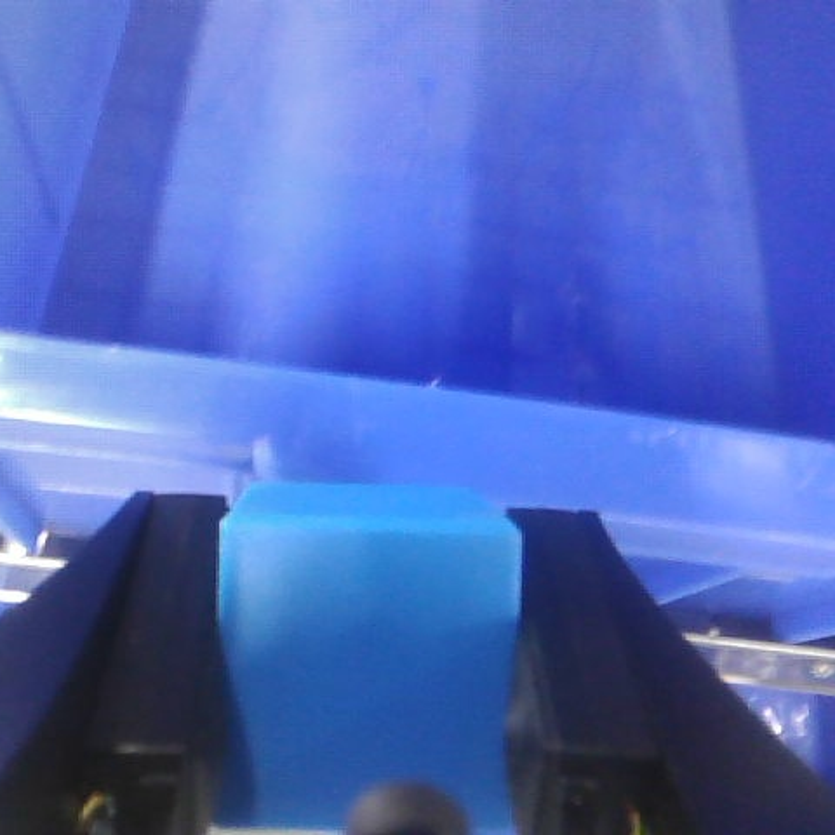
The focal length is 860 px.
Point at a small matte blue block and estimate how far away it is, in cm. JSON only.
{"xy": [371, 599], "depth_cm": 9.4}
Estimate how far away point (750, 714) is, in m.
0.078
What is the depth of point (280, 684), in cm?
9.3
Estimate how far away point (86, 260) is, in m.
0.356
